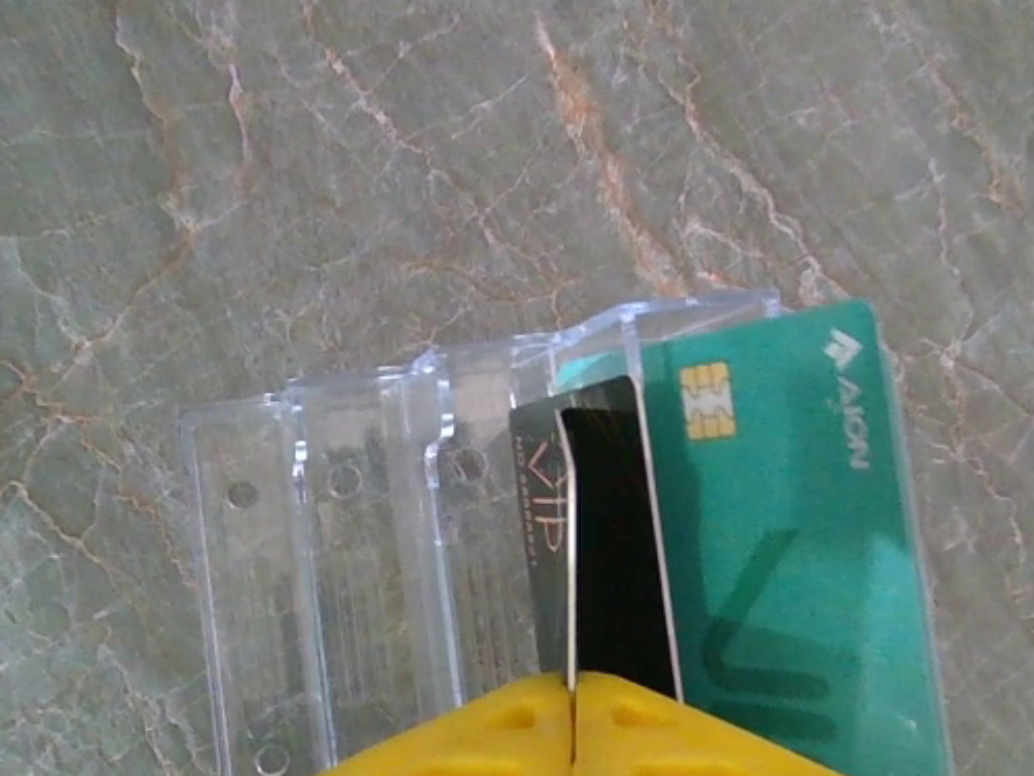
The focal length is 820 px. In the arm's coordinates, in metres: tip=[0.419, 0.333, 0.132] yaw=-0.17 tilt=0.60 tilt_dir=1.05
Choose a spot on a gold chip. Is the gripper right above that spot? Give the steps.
Gold chip: pixel (708, 402)
Where the gripper would land: (477, 599)
Offset right in the image ≈ 0.024 m
Offset up in the image ≈ 0.039 m
Image right, in the arm's axes = (cos(yaw), sin(yaw)) = (cos(-0.17), sin(-0.17)) = (0.986, -0.169)
Image up, in the arm's axes = (-sin(yaw), cos(yaw)) = (0.169, 0.986)
Move = offset right × image right + offset up × image up = 0.024 × (0.986, -0.169) + 0.039 × (0.169, 0.986) = (0.030, 0.034) m
Goal = tip + move = (0.419, 0.333) + (0.030, 0.034) = (0.449, 0.367) m
Length of the move = √(0.030² + 0.034²) = 0.045 m
Lined up (within 0.02 m)? 0.045 ≥ 0.02, so no
